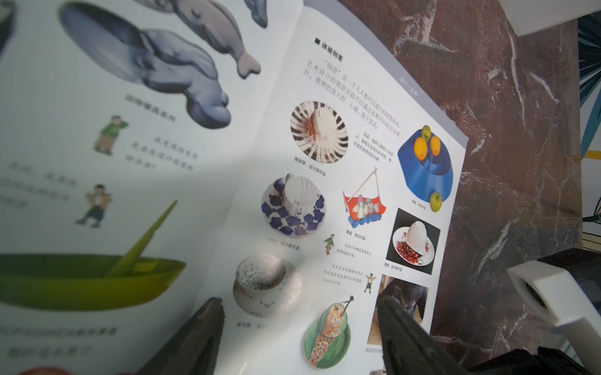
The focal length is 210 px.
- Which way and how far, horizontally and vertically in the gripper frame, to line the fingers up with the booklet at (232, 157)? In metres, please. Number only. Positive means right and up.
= -0.032, 0.054
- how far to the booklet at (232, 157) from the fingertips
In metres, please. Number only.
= 0.071
